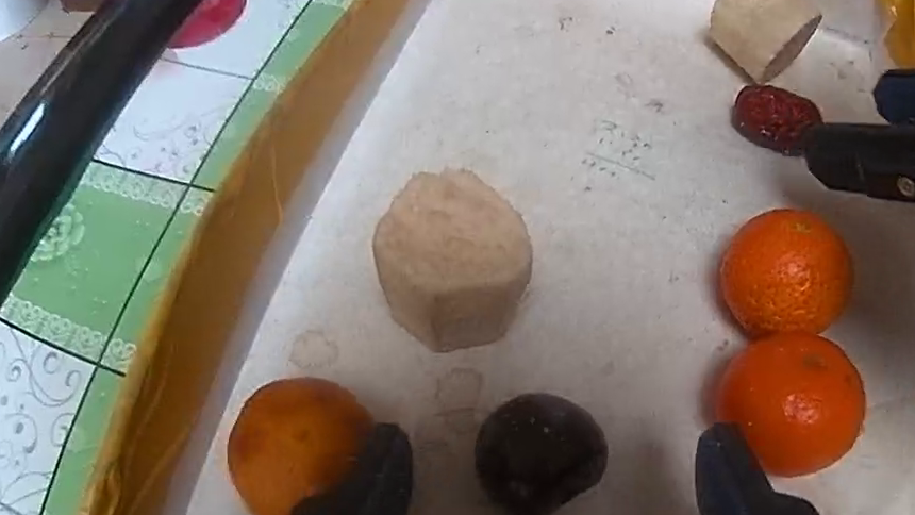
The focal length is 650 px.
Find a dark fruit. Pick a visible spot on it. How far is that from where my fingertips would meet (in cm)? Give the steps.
Where the fingertips would meet: pixel (549, 438), depth ≈ 13.1 cm
Dark fruit: pixel (539, 455), depth ≈ 12.5 cm
Ahead = object depth − fingertip depth = 12.5 − 13.1 = -0.6 cm
Right of the fingertips ≈ -0.2 cm
Down from the fingertips ≈ 0.2 cm
Distance = √(ahead² + right² + down²) = √((-0.6)² + (-0.2)² + 0.2²) = 0.7 cm
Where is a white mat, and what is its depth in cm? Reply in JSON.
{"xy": [561, 46], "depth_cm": 21.8}
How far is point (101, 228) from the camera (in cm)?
15.8
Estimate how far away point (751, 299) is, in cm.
15.4
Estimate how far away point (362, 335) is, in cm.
15.2
